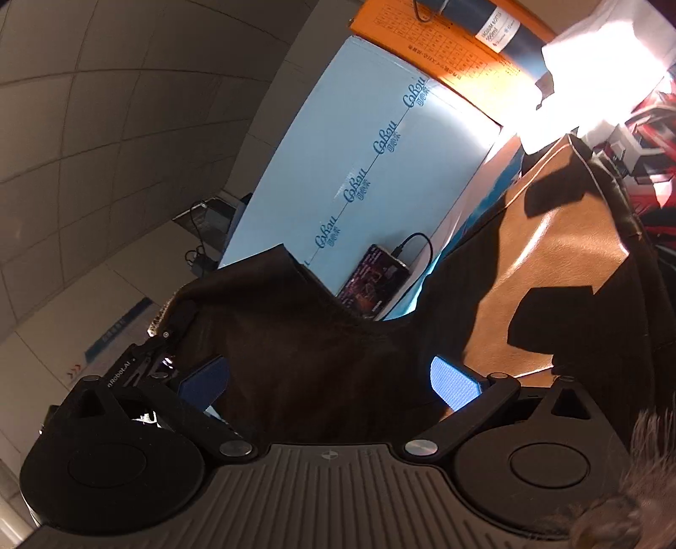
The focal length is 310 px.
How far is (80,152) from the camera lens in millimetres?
1527

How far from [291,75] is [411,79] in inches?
151.71

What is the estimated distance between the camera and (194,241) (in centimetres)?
343.5

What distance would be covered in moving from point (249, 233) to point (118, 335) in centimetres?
230.4

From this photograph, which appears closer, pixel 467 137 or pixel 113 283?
pixel 467 137

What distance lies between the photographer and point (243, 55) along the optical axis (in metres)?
2.580

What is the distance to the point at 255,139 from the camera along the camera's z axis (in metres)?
3.921

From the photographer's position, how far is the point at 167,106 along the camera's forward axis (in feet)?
7.044

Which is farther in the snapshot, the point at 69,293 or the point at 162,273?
the point at 162,273

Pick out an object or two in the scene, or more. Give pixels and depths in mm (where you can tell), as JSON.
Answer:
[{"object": "red printed mat", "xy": [661, 193]}, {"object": "white folded cloth", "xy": [604, 63]}, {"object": "blue board", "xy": [372, 169], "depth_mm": 445}, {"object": "garment", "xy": [545, 270]}, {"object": "phone", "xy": [374, 281], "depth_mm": 485}]

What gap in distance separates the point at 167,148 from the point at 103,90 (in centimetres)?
117.4

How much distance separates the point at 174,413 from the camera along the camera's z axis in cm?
6.8

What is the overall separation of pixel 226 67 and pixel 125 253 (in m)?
2.131

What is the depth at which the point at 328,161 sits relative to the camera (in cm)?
45.2

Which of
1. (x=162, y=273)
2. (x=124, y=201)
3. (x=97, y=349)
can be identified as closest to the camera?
(x=97, y=349)

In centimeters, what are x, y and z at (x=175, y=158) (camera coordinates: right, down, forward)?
(-154.8, -125.0, 277.0)

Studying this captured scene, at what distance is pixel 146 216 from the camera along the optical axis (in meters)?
2.882

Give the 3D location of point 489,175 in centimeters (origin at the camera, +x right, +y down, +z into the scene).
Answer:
(21.5, -14.1, 36.4)
